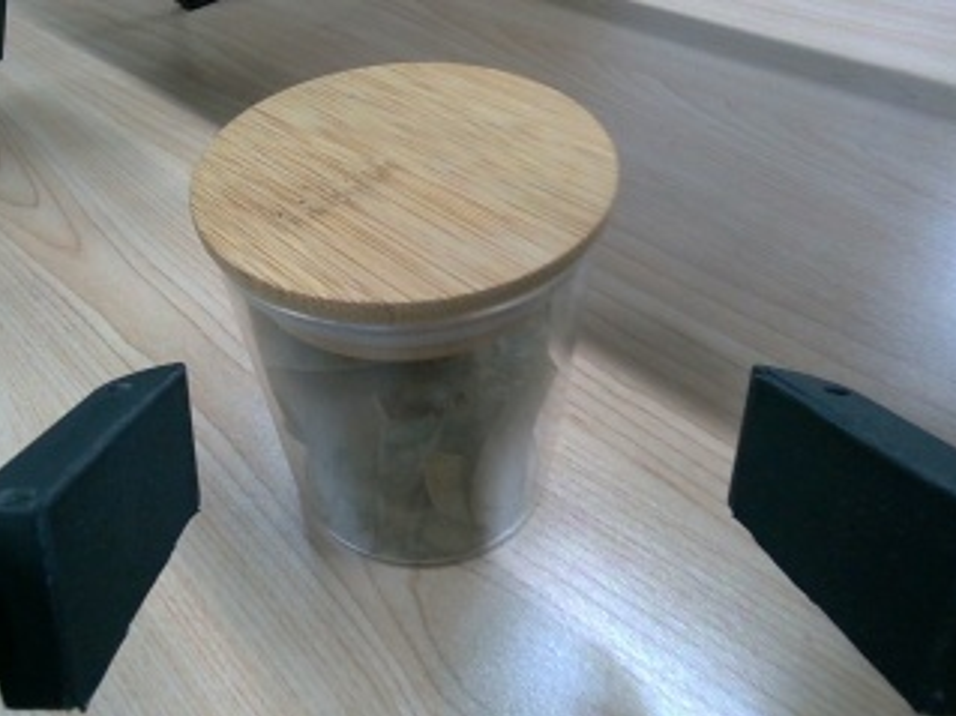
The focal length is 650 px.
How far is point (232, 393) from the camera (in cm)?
18.4
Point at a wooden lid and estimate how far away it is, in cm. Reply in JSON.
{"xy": [406, 187], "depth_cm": 9.8}
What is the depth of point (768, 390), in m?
0.087
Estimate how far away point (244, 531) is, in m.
0.155
